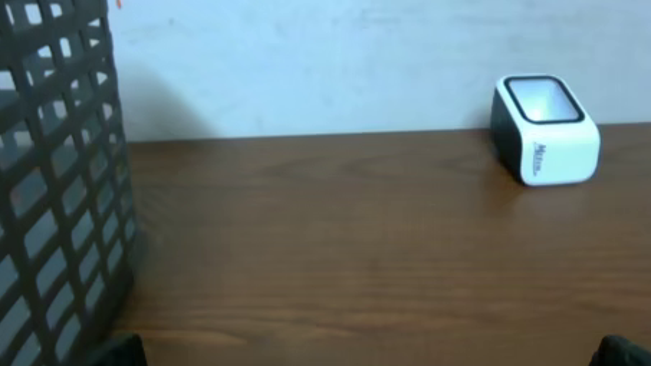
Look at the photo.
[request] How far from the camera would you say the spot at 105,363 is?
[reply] Estimated at 87 millimeters.
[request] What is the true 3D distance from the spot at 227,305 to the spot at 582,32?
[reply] It comes to 536 millimeters.
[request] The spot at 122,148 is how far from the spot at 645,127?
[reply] Approximately 651 millimeters.
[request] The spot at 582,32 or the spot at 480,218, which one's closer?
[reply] That's the spot at 480,218.
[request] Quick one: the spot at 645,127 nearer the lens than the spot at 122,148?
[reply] No
